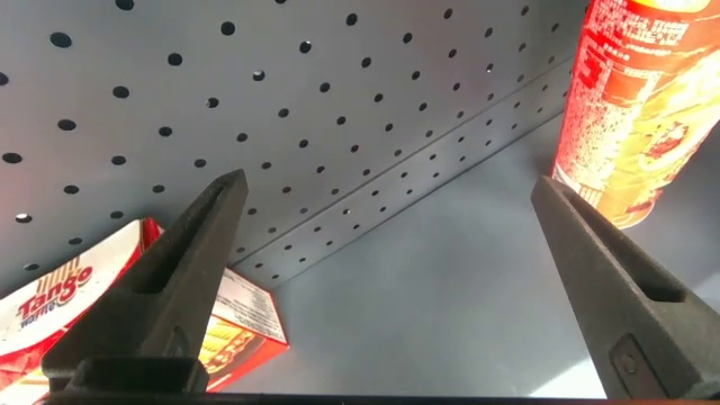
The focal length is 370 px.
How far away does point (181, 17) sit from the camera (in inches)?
5.43

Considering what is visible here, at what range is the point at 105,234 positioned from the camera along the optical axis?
191mm

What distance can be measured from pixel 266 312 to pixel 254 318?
0.076 feet

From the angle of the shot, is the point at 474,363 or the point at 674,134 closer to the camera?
the point at 674,134

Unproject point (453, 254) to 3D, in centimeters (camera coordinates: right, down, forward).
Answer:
(6.9, 3.6, 27.4)

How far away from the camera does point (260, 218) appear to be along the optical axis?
236 mm

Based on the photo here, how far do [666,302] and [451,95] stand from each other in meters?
0.178

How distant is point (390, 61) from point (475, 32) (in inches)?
2.14

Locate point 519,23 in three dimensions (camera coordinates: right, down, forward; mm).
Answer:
(94, -108, 217)

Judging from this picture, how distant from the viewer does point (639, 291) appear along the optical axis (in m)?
0.080

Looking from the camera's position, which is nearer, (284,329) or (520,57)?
(520,57)

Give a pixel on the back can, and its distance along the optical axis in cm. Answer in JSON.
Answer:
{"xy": [641, 101], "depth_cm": 16.0}

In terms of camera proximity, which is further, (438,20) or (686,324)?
(438,20)

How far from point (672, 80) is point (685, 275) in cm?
14.1

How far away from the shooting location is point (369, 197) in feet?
0.890

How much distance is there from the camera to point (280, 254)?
27.1cm

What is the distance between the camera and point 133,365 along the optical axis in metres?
0.062

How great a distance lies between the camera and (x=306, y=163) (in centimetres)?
22.1
